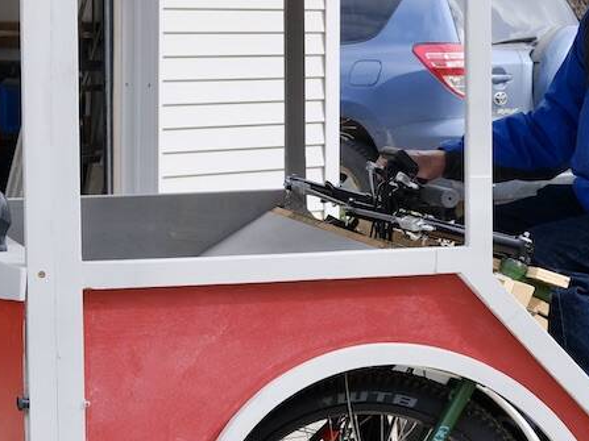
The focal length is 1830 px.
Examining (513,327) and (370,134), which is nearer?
(513,327)

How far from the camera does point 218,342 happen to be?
3675 millimetres

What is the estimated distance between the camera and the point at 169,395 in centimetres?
367

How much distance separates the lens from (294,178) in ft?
16.4

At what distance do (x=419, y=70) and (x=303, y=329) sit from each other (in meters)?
7.15

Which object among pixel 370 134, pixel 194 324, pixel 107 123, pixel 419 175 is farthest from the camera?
pixel 370 134

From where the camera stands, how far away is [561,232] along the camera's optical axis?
4.32 meters

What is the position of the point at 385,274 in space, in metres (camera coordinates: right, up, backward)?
(0.19, -0.11, -3.73)

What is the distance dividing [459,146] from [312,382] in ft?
5.10

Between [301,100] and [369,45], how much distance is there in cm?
586

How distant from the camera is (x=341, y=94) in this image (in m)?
10.8

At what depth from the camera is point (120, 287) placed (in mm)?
3608

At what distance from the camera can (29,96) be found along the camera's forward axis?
11.6 feet

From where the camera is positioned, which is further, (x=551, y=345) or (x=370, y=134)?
(x=370, y=134)

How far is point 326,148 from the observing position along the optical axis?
28.9ft

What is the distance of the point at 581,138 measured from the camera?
4579mm

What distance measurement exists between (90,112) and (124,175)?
0.34m

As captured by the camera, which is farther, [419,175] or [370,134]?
[370,134]

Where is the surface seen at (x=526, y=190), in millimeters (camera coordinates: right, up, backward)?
(927, 121, -7261)

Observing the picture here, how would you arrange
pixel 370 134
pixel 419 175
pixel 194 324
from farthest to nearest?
pixel 370 134, pixel 419 175, pixel 194 324

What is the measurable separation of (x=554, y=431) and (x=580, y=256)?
0.60m

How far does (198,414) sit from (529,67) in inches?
309

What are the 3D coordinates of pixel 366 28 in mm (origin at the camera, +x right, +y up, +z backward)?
(439, 1168, -11067)
